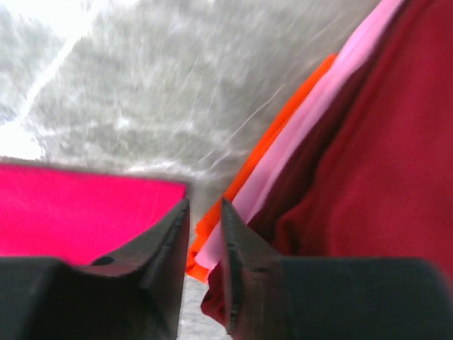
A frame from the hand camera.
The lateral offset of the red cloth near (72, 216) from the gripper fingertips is 74 millimetres to the left.
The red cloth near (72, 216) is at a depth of 167 millimetres.
